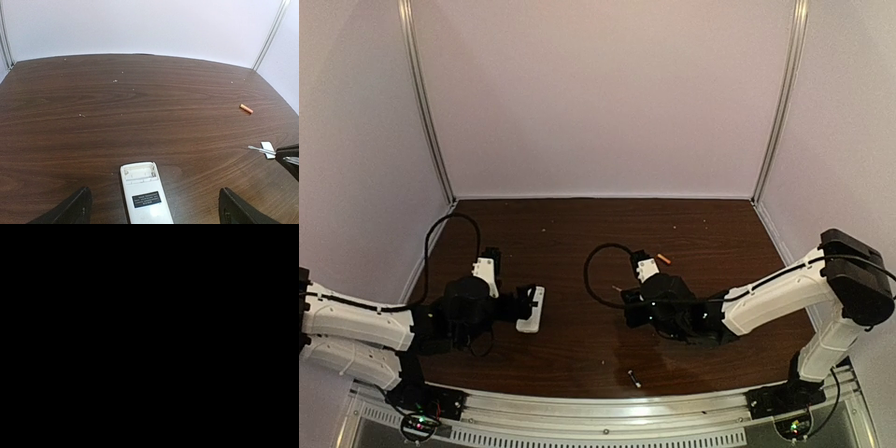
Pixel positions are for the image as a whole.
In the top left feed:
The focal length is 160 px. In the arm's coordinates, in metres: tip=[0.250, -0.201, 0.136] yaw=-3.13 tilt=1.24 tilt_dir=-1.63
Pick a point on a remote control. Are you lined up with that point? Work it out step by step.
Remote control: at (142, 191)
Going straight down, the gripper lands at: (138, 220)
Gap right in the image ≈ 0.004 m
Gap up in the image ≈ 0.041 m
Image right, in the arm's axes = (cos(yaw), sin(yaw)) = (cos(-3.13), sin(-3.13)) = (-1.000, -0.012)
Image up, in the arm's axes = (-sin(yaw), cos(yaw)) = (0.012, -1.000)
Move = gap right * image right + gap up * image up = 0.004 * (-1.000, -0.012) + 0.041 * (0.012, -1.000) = (-0.004, -0.041) m
New position = tip + move = (0.250, -0.201) + (-0.004, -0.041) = (0.246, -0.242) m
Length of the move = sqrt((-0.004)^2 + (-0.041)^2) = 0.041 m
Lined up (within 0.02 m)? 0.041 >= 0.02, so no
